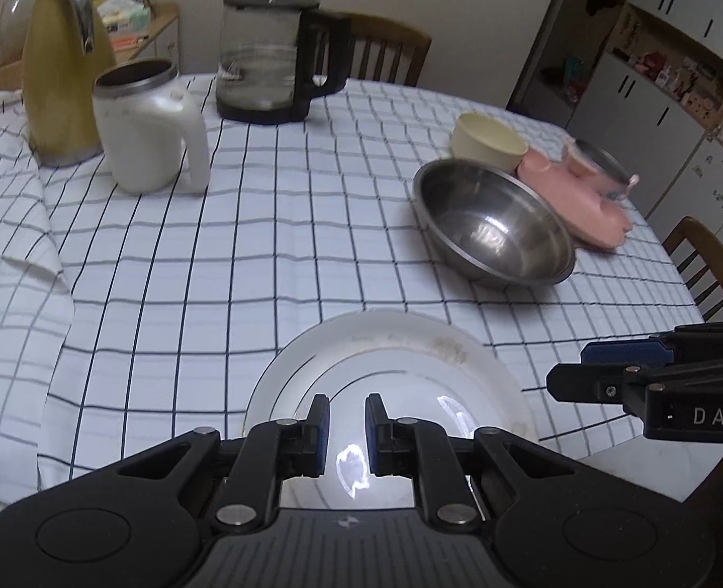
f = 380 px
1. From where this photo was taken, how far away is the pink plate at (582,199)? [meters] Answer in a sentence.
From where the picture was taken, the pink plate at (582,199) is about 0.52 meters away.
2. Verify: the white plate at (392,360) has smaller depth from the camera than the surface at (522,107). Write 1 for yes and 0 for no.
1
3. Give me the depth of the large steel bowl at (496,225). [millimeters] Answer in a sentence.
From where the picture was taken, the large steel bowl at (496,225) is about 437 millimeters away.
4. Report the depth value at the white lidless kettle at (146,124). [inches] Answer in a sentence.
In this image, the depth of the white lidless kettle at (146,124) is roughly 11 inches.
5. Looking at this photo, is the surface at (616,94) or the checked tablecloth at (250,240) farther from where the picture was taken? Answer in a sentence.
Out of the surface at (616,94) and the checked tablecloth at (250,240), the one further from the camera is the surface at (616,94).
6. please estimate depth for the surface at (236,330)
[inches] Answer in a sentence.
Along the camera's viewing axis, the surface at (236,330) is 11 inches out.
